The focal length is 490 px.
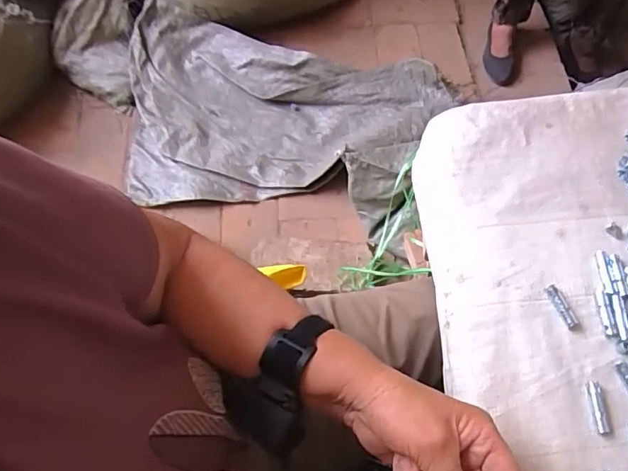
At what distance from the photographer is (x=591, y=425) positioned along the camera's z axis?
375mm

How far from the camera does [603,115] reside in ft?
1.61

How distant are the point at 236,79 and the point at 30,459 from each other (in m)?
1.01

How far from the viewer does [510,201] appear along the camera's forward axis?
18.35 inches

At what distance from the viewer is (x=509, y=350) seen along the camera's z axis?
0.41 meters

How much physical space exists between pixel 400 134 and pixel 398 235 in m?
0.21

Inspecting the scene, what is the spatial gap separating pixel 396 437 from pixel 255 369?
12.2cm

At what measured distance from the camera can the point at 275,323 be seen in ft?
1.27

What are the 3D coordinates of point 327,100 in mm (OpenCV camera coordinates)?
(40, -305, 1121)

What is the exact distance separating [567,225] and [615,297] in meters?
0.08

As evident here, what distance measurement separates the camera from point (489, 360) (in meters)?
0.41

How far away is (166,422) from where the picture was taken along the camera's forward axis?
33.1cm

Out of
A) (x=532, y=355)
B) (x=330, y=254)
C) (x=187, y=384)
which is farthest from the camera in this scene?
(x=330, y=254)

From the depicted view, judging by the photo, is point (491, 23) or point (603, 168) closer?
point (603, 168)

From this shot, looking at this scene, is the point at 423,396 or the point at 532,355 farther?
the point at 532,355

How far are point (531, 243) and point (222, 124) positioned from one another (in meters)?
0.81

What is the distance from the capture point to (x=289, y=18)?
1232 millimetres

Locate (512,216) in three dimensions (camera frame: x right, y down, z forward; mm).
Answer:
(199, -19, 460)

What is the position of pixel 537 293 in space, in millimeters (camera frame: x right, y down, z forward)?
(209, 54, 424)

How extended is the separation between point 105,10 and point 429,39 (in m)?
0.73

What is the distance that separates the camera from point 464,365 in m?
0.42

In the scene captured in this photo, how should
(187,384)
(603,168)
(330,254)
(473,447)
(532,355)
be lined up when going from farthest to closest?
(330,254) > (603,168) > (532,355) > (187,384) > (473,447)

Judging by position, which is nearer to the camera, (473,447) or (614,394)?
(473,447)
